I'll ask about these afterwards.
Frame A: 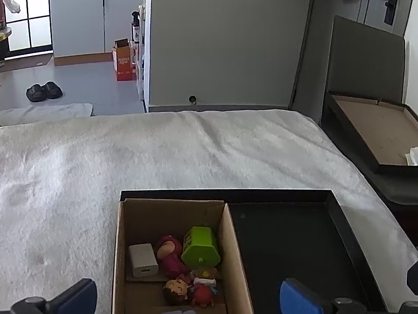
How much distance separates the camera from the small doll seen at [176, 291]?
411 mm.
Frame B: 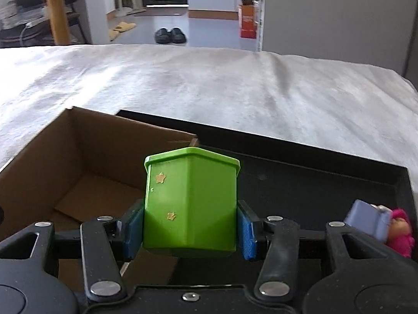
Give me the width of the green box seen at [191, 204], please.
40 mm.
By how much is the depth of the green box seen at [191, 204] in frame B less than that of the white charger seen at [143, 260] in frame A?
329 mm.
